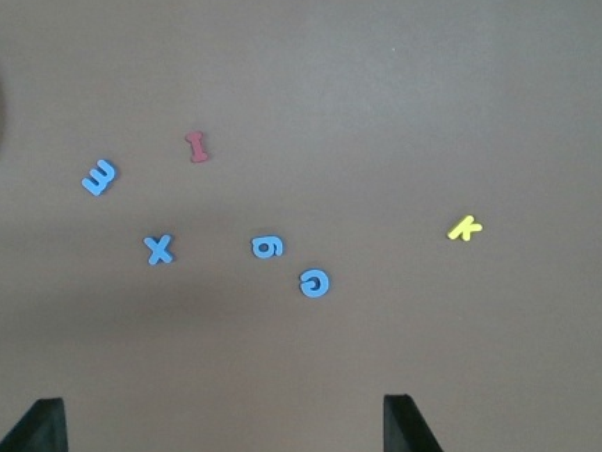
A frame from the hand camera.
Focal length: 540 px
Prompt: Where along the depth axis is the spot at pixel <558, 92>, counting from the camera (cm)? Just the number.
Response: 59.0

Prompt: Give me the range from the camera to the spot at pixel <235, 214>. I need it in cm. Just the number.
Response: 59.2

Prompt: depth from camera for the spot at pixel <217, 111>
I need it in cm. Just the number.
Response: 57.2

Prompt: I'd like the distance from the camera to the spot at pixel <577, 320>. I need it in cm. Just the number.
Response: 63.4

Prompt: Depth to the spot at pixel <160, 251>, please. I need it in cm. Just the number.
Response: 58.7

